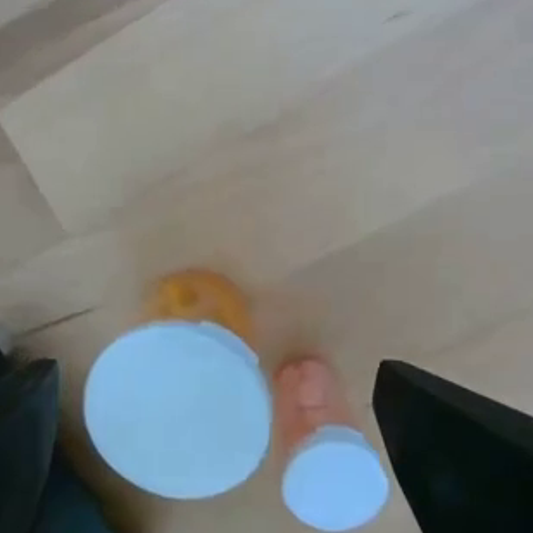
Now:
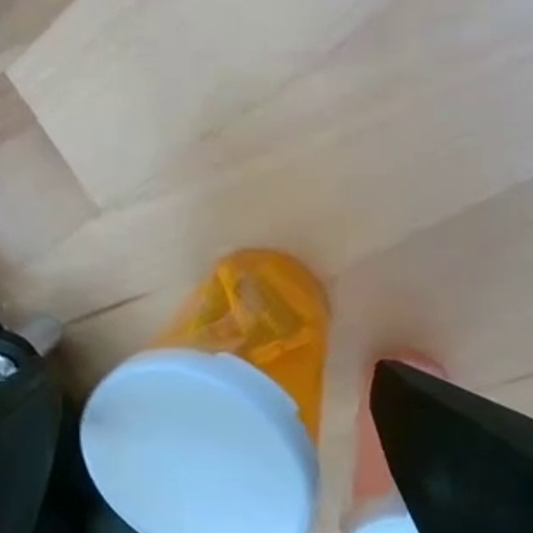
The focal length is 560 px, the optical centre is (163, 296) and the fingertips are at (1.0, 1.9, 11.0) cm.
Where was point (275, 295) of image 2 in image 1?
[215, 302]
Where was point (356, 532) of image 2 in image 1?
[291, 462]
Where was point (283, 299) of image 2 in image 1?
[222, 305]
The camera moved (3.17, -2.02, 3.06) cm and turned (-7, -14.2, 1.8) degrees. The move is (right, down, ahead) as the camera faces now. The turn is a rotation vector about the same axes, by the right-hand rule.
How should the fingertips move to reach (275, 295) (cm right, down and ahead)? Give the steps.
In image 1: (215, 302)
Lens distortion: small
Corrected for the turn = (215, 302) rotated by (7, 14.2, -1.8) degrees = (361, 227)
Shift in x = 361 − 275 = 86 px
Pixels from centre = 361 − 163 = 198 px
Depth = (focal length × move right − pixels from centre × move ahead) ÷ shift = (560 × 3.17 − 198 × 3.06) ÷ 86 = (1775.2 − 605.88) ÷ 86 = 1169.32 ÷ 86 = 13.6 cm
Right of the camera = (x − centre x) × depth ÷ focal length = (275 − 163) × 13.6 ÷ 560 = 2.7 cm
Down from the camera = (y − centre y) × depth ÷ focal length = (295 − 296) × 13.6 ÷ 560 = 0.0 cm
Offset = (right, down, depth) − fingertips = (2.7, 0.0, 13.6) − (1.0, 1.9, 11.0) = (1.7, -1.9, 2.6) cm
Is that point where the fingertips would close? no
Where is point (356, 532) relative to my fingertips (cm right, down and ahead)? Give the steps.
In image 1: (291, 462)
Lens distortion: small
Corrected for the turn = (291, 462) rotated by (7, 14.2, -1.8) degrees = (448, 395)
Shift in y = 395 − 532 = -137 px
Pixels from centre = 395 − 296 = 99 px
Depth = (focal length × move down − pixels from centre × move ahead) ÷ shift = (560 × (-2.02) − 99 × 3.06) ÷ (-137) = (-1131.2 − 302.94) ÷ (-137) = -1434.14 ÷ (-137) = 10.5 cm
Right of the camera = (x − centre x) × depth ÷ focal length = (356 − 163) × 10.5 ÷ 560 = 3.6 cm
Down from the camera = (y − centre y) × depth ÷ focal length = (532 − 296) × 10.5 ÷ 560 = 4.4 cm
Offset = (right, down, depth) − fingertips = (3.6, 4.4, 10.5) − (1.0, 1.9, 11.0) = (2.6, 2.5, -0.5) cm
Is that point where the fingertips would close? no
